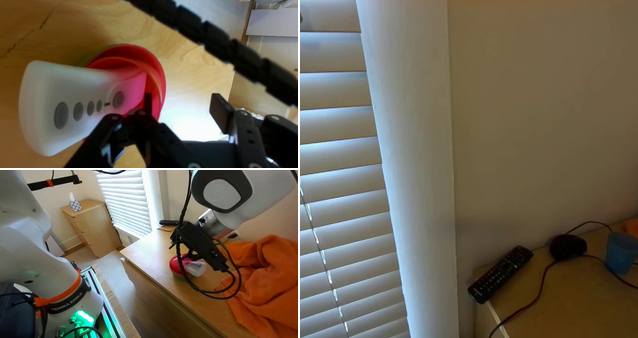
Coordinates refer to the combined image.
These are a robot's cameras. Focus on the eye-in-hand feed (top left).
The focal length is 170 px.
Depth ordering question: the red bowl at <158, 63> in front of the point at <87, 68> relative to the camera? True or false?
=> False.
I need the actual distance from the point at <143, 33> to the red bowl at <158, 63>, not the on-screen one.
=> 7.1 cm.
the depth at the point at <143, 33>?
=> 24.8 cm.
does the point at <276, 39> sit closer to the lens than the point at <196, 148> does
True or false?
=> False.
Quick sanity check: the point at <110, 42> more than 10 cm out from the camera? True or false?
=> True.
What's the depth to the point at <44, 118>?
=> 10.0 cm.
Not the pixel distance, the real one: how far is the point at <276, 39> from the point at <110, 42>?
=> 235.2 cm.
Find the depth of the point at <37, 135>.
=> 10.2 cm.
